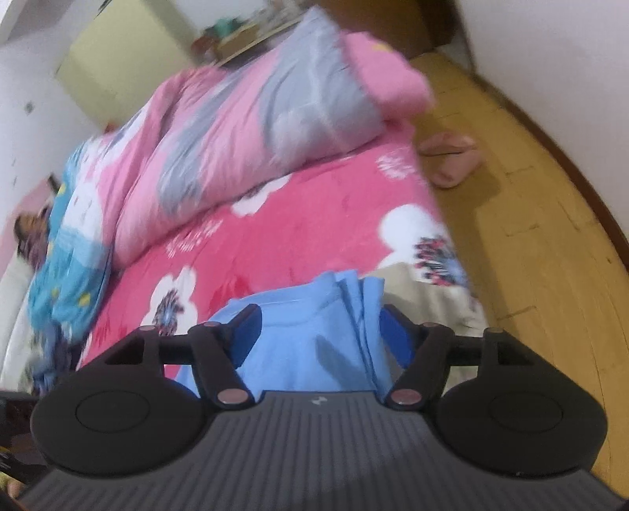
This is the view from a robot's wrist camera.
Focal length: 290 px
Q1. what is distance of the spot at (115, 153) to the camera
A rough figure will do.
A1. 78 cm

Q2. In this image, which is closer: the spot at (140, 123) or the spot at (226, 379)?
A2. the spot at (226, 379)

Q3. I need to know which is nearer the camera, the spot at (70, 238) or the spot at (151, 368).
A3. the spot at (151, 368)

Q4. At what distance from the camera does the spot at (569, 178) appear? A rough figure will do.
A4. 75 cm

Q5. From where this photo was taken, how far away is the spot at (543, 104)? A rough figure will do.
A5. 71 cm

